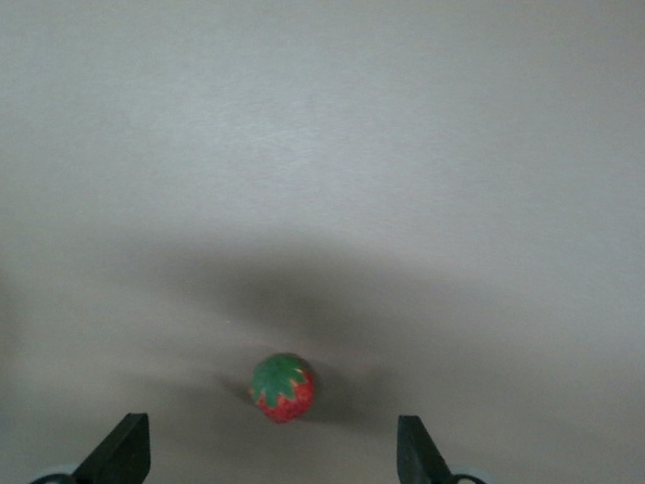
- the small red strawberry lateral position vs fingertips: 0.001 metres right
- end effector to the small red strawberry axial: 0.039 metres
